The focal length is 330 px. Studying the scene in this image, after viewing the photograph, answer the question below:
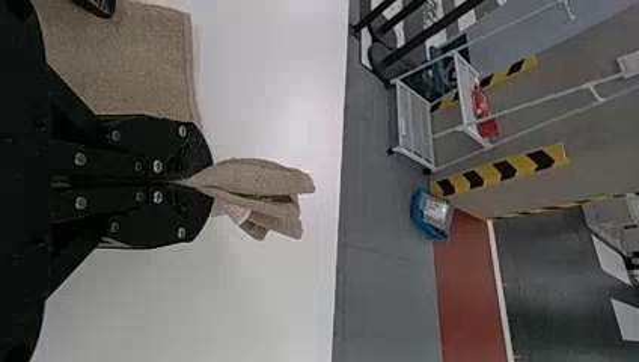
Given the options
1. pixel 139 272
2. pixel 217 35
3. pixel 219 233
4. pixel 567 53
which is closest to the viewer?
pixel 139 272

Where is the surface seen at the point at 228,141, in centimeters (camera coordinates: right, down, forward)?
(-11.5, -4.6, 39.2)

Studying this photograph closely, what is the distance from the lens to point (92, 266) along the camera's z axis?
0.273 metres

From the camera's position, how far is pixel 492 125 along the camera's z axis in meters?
1.787

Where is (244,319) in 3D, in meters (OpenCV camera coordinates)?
(-0.084, 0.147, 0.344)

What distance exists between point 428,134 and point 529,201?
2.653ft

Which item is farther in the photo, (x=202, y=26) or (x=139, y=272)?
(x=202, y=26)

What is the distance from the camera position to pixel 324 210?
0.457 meters

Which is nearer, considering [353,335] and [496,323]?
[353,335]

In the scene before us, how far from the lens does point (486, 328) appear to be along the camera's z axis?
2285 millimetres

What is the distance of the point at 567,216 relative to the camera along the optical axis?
459.5cm

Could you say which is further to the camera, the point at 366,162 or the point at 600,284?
the point at 600,284

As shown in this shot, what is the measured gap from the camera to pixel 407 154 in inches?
81.12

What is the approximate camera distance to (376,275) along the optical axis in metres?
1.691

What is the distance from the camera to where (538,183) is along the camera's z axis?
6.421 ft

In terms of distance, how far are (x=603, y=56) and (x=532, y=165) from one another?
0.630 metres

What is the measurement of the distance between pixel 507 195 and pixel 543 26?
1053 millimetres

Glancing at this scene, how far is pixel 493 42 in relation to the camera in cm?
220.6

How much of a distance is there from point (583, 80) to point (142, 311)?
2.169 m

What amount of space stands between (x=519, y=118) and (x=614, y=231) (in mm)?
5962

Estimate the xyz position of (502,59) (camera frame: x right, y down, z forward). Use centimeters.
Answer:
(116.1, -78.2, 211.6)

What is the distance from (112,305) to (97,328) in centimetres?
1.9

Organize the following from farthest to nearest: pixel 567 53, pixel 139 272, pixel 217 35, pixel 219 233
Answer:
pixel 567 53
pixel 217 35
pixel 219 233
pixel 139 272
